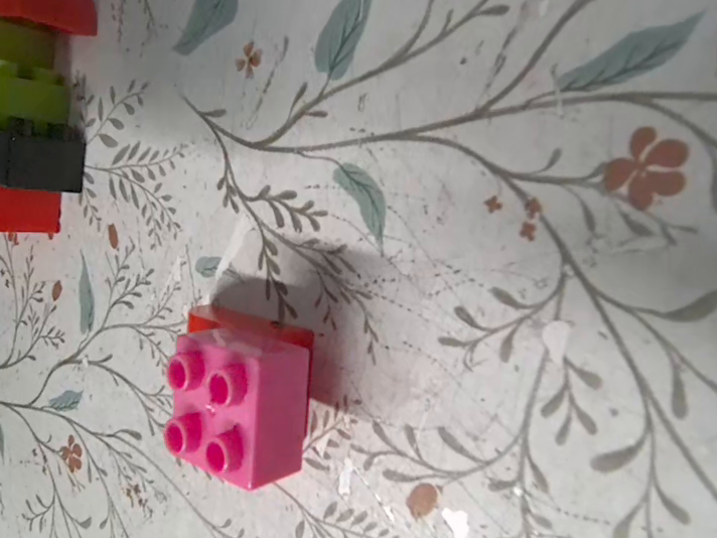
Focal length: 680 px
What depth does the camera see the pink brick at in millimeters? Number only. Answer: 166
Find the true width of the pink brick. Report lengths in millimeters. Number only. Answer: 36
